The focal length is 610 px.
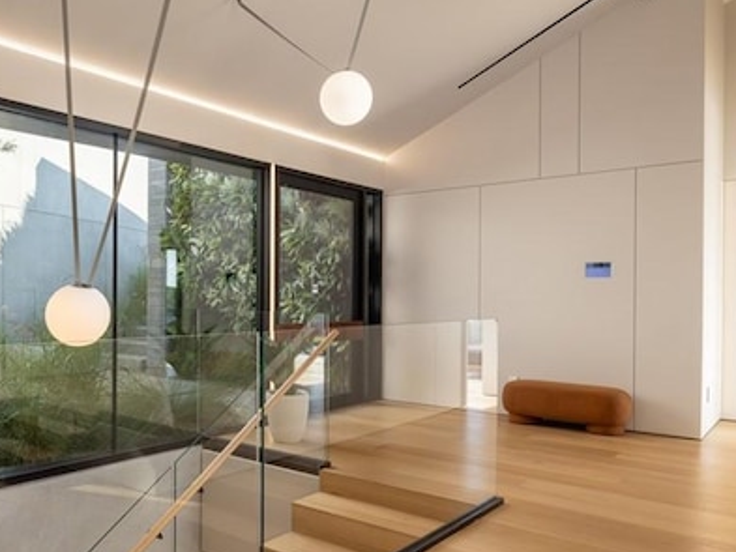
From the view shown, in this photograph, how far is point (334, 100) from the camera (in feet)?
10.9

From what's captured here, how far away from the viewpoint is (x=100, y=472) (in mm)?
2750

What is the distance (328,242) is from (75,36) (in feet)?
11.5

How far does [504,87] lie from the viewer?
6.81m

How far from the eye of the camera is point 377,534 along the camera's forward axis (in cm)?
304

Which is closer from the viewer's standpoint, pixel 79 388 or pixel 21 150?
pixel 79 388

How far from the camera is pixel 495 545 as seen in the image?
10.4 feet

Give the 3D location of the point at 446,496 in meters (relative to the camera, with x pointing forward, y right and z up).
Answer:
(3.44, 0.42, -1.23)

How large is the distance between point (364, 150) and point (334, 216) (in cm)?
88

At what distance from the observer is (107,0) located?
350 centimetres

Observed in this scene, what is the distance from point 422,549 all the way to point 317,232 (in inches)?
158

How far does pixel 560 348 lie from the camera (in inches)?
253

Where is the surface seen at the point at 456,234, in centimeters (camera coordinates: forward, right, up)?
(705, 95, 45)

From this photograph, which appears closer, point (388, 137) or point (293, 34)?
point (293, 34)

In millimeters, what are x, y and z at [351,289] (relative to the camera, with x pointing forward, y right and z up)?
(7090, -216, -155)

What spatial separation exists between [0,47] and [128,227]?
1.42m

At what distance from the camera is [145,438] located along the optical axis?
3.02 meters

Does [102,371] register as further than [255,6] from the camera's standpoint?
No

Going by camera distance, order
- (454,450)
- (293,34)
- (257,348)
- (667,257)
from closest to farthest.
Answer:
1. (257,348)
2. (454,450)
3. (293,34)
4. (667,257)

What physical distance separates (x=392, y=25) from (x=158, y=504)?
12.7ft

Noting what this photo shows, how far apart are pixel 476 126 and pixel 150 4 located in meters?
4.11

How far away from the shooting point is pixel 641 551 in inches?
126

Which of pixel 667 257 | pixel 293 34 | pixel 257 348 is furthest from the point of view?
pixel 667 257
